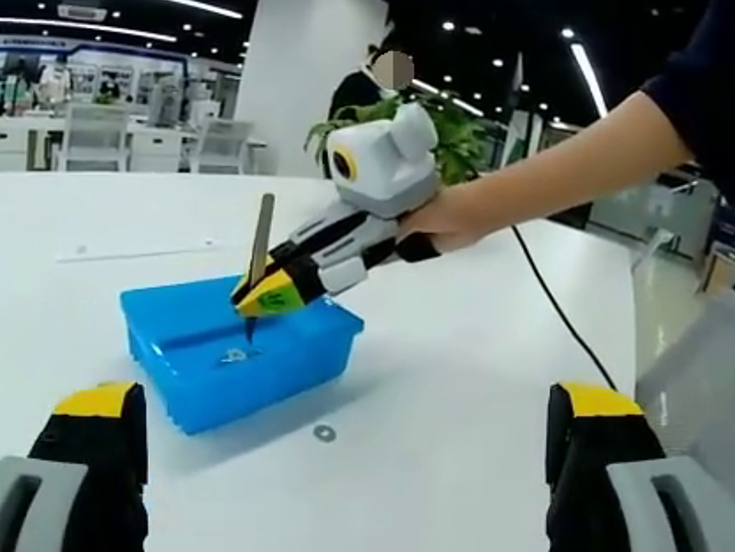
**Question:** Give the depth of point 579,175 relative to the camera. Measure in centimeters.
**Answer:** roughly 25.8 centimeters

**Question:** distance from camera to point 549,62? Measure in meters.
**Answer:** roughly 4.010 meters

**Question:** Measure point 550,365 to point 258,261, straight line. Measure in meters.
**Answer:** roughly 0.345 meters

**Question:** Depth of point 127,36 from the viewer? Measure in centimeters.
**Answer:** roughly 397.5 centimeters

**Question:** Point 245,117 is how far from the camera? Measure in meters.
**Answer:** roughly 3.460 meters

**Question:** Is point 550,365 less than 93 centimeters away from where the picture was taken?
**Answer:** yes

